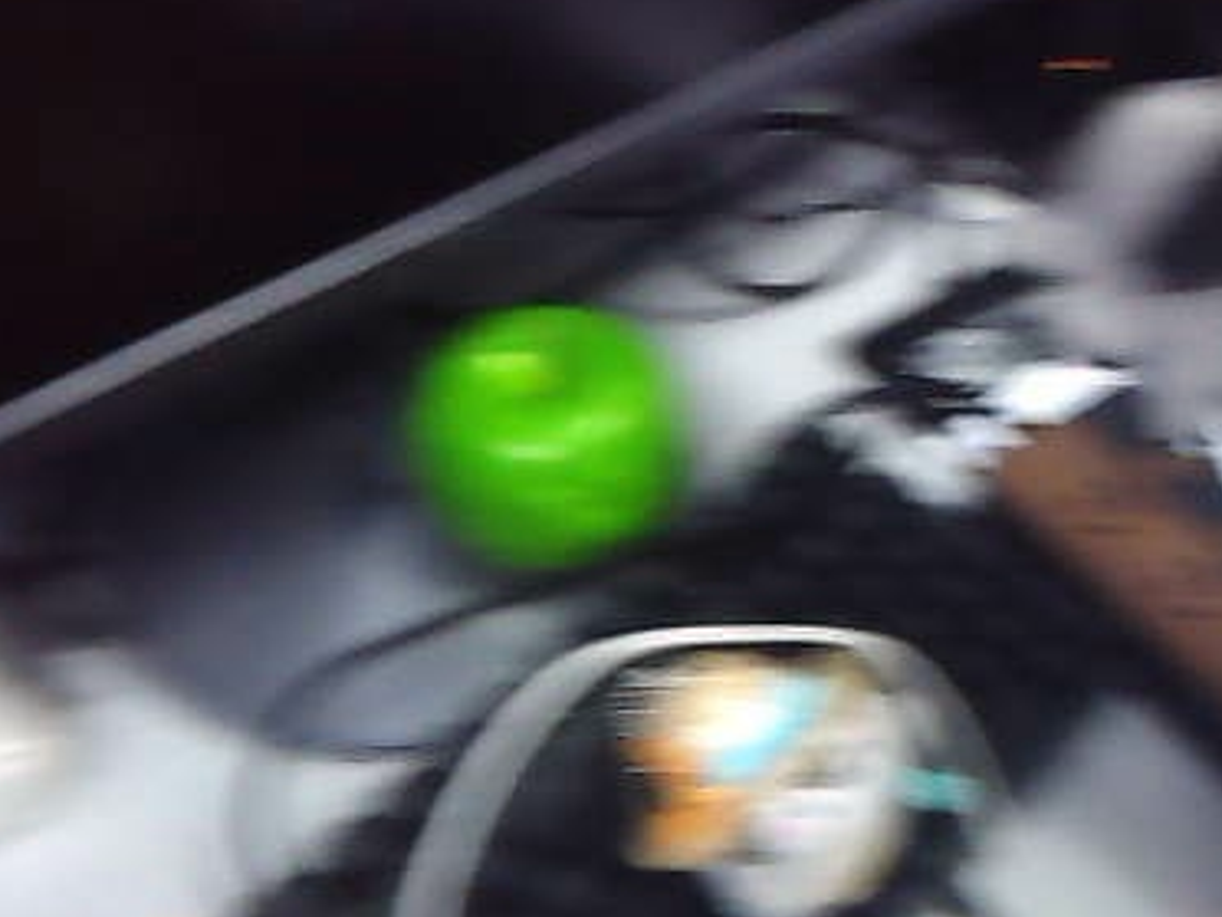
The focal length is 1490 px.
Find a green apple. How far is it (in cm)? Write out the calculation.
Position in the image: (546, 432)
Opposite edges: (405, 438), (681, 438)
Span in the image = 681 - 405 = 276 px
True span ≈ 8.3 cm
Distance = focal length · true span / span in the image = 1490 · 8.3 / 276 = 44.8 cm
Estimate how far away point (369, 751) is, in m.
0.45
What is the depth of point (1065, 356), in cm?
59.1
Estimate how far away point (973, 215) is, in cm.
64.1
